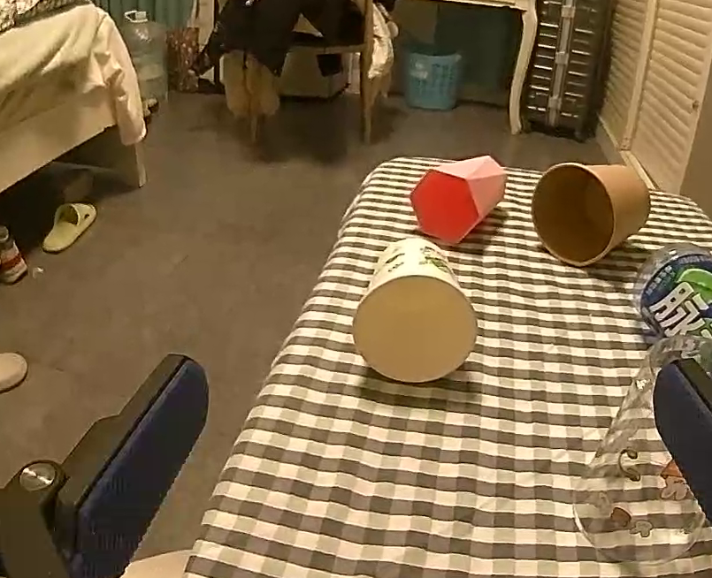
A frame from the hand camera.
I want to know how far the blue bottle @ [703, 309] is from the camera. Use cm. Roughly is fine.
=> 28 centimeters
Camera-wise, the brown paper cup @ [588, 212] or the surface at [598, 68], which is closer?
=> the brown paper cup @ [588, 212]
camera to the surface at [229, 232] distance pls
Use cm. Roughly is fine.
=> 149 centimeters
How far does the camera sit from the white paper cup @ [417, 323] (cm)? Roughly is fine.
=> 30 centimeters
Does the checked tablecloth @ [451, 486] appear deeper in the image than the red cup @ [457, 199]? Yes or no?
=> no
